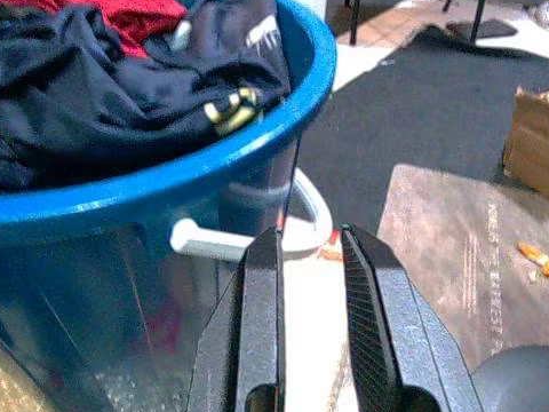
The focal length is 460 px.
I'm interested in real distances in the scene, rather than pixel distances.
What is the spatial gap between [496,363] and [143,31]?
0.64 m

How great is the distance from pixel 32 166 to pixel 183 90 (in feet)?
0.28

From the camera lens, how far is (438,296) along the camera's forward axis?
769 millimetres

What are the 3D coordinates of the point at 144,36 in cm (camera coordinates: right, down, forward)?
(-9.2, -12.0, 32.4)

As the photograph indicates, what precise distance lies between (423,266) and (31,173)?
0.71 m

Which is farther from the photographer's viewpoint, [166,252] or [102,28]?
[102,28]

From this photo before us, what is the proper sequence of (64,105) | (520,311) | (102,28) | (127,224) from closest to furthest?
1. (127,224)
2. (64,105)
3. (102,28)
4. (520,311)

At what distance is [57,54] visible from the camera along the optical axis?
0.742 feet

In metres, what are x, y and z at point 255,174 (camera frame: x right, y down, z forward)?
(-0.009, -0.014, 0.204)

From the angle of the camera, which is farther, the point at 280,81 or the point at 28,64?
the point at 280,81

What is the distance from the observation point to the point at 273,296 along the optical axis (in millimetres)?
80

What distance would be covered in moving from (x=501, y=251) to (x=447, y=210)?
0.413 ft

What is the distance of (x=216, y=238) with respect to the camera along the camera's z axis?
0.19 meters

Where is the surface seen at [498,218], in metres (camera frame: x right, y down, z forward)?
(0.430, 0.023, 0.918)

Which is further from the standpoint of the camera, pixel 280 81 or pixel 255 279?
pixel 280 81

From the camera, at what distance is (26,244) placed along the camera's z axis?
0.17 meters

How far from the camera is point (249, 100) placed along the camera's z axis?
0.24m

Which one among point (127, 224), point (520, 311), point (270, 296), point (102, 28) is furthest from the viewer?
point (520, 311)

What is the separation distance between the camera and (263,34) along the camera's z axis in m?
0.32

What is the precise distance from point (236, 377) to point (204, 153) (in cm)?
12.2

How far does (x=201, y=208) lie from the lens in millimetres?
187

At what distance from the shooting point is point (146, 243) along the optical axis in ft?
0.60

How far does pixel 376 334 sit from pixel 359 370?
12 millimetres
